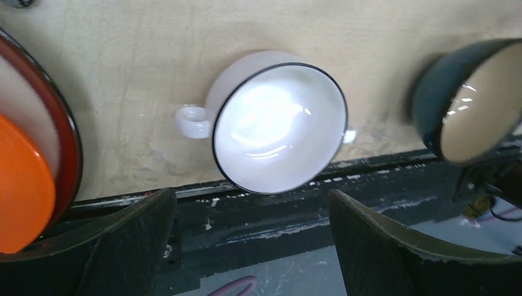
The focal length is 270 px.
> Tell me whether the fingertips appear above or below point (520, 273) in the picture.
above
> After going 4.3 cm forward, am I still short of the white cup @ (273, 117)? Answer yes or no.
yes
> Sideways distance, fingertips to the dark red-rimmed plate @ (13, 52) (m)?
left 0.132 m
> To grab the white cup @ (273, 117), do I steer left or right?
right
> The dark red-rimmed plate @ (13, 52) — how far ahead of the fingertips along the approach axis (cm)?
roughly 5.6 cm
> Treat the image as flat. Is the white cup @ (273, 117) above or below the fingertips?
above
